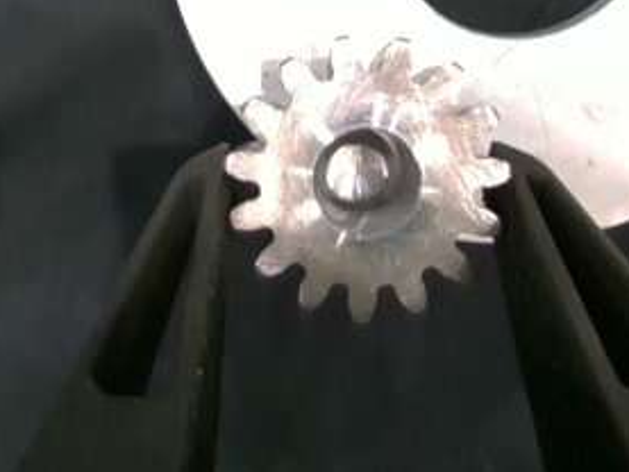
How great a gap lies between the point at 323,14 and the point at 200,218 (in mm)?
62

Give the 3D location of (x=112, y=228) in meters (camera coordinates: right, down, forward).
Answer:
(-0.047, -0.002, 0.171)

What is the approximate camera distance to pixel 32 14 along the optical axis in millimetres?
152

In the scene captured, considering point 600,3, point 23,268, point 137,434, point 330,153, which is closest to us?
point 137,434

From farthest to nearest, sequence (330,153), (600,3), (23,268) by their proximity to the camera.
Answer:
(23,268) > (600,3) > (330,153)

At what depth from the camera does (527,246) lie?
0.101 meters

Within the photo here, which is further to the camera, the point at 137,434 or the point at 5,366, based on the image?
the point at 5,366

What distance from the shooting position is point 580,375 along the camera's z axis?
0.084 m

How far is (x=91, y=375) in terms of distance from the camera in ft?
0.256

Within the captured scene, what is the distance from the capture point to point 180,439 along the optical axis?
0.235 ft

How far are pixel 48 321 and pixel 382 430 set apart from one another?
88mm

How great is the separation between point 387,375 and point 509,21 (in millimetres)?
87

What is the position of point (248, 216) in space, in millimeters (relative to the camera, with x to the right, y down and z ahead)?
(-10, -3, 111)

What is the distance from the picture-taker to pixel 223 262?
0.103 m

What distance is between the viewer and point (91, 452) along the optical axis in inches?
2.78

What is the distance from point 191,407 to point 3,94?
0.370 feet

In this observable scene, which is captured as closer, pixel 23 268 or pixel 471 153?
pixel 471 153

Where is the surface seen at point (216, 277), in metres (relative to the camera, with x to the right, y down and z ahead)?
(-0.013, 0.005, 0.095)

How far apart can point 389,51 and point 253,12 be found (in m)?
0.043

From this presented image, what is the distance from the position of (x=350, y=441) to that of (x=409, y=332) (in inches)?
1.38

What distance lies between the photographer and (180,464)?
70 mm

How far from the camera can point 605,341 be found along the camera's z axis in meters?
0.093

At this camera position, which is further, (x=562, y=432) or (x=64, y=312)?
(x=64, y=312)
